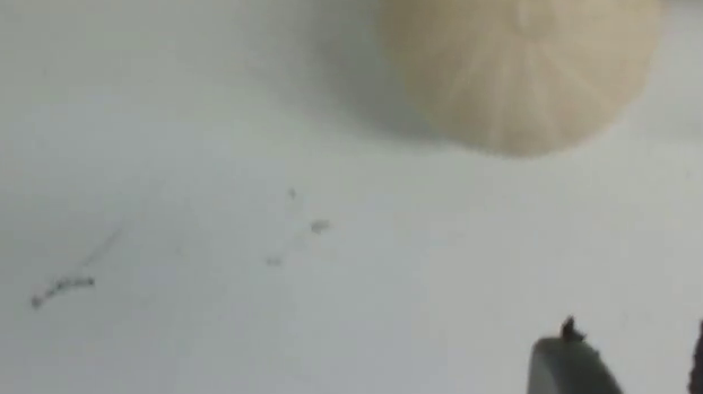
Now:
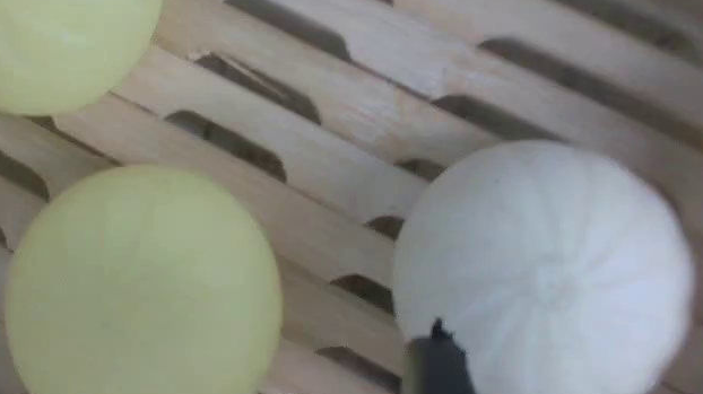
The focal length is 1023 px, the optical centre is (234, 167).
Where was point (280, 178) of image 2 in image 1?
out of view
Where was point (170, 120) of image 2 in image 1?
out of view
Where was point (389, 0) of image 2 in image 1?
out of view
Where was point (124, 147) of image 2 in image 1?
out of view
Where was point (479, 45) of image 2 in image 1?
out of view
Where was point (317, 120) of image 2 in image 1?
out of view
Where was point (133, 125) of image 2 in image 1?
out of view
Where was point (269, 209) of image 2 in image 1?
out of view
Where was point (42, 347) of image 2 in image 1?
out of view
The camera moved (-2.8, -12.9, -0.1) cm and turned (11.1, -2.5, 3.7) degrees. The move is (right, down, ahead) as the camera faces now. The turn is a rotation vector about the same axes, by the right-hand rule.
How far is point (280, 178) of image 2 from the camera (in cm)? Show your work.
Same point in image 1: out of view, so can't triangulate
Depth by eye ~ 21.9 cm
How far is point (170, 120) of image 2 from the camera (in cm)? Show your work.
Same point in image 1: out of view, so can't triangulate
Depth by eye ~ 22.3 cm
